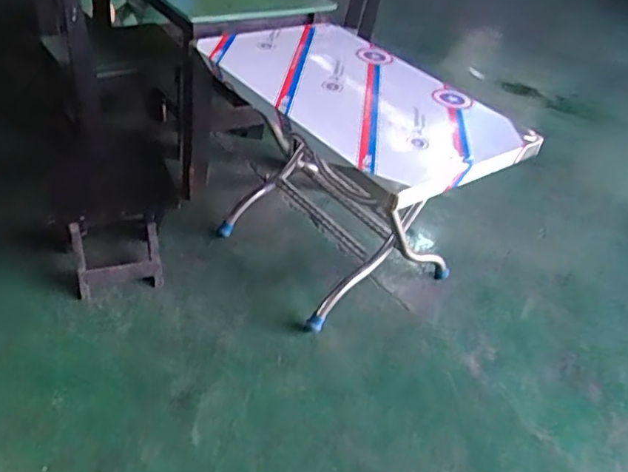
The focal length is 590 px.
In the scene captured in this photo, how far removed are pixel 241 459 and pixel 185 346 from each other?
33.6 centimetres

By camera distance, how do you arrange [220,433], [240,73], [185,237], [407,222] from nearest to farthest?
[220,433]
[407,222]
[240,73]
[185,237]

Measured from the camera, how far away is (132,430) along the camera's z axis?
132.4cm

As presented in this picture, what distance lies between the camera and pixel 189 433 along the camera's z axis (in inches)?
51.91

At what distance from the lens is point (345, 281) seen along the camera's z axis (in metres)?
1.603

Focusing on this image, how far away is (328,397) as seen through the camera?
56.33 inches

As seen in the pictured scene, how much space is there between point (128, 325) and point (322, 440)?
1.905ft

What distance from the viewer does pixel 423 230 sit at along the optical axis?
6.719 ft

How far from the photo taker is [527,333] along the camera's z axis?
5.473ft

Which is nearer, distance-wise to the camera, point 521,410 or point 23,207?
point 521,410

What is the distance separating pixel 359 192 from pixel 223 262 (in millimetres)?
463

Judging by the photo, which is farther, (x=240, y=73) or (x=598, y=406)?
(x=240, y=73)

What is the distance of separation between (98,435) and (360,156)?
33.63 inches

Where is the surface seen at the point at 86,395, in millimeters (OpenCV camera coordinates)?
(-538, 378, 1382)

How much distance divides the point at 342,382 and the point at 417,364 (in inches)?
8.55

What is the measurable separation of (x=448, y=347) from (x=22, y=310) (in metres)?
1.155

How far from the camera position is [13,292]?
1.603 metres

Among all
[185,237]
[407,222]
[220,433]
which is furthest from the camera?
[185,237]

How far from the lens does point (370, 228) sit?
1.796m

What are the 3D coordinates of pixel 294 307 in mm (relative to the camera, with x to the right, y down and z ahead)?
(-53, 197, 1624)

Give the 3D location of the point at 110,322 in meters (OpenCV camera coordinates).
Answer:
(-0.531, 0.225, 1.523)

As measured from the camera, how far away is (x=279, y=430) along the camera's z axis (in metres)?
1.347
